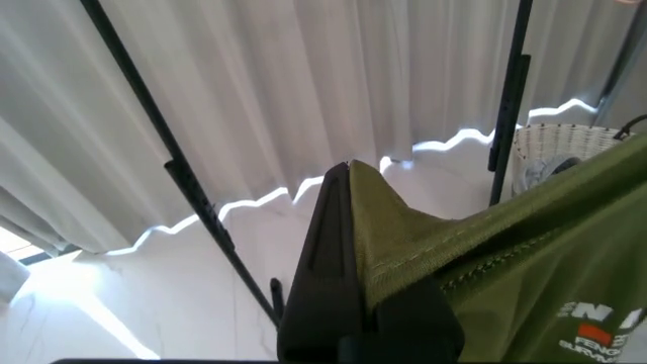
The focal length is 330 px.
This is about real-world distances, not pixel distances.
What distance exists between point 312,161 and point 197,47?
0.67 m

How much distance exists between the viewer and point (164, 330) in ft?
3.84

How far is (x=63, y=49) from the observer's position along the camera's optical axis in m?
1.00

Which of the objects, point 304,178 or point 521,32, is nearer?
point 521,32

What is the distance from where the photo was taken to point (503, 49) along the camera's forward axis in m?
1.35

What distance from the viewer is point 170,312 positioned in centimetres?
121.8

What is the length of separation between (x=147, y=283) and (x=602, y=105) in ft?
7.00

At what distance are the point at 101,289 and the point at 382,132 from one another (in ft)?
4.51

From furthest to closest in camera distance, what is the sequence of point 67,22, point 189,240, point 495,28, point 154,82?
point 189,240, point 495,28, point 154,82, point 67,22

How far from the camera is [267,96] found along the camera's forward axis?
1.26 metres

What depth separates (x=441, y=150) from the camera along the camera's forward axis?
1613 millimetres

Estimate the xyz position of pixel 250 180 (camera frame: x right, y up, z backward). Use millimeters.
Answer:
(-329, 10, -1499)

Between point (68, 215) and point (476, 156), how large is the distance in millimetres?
1819

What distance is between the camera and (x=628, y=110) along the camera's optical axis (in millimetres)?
1354

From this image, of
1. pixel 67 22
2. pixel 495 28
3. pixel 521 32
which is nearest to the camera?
pixel 521 32

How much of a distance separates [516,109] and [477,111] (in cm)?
91.3

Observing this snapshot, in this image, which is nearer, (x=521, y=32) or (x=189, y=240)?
(x=521, y=32)

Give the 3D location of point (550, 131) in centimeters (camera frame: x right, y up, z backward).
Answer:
(66.3, 14.7, -94.8)

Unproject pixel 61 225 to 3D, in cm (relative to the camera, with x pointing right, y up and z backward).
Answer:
(-111.6, -18.6, -138.2)

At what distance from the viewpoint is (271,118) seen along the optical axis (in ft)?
4.33

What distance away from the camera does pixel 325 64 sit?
1.24 meters

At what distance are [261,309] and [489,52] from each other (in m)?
1.37
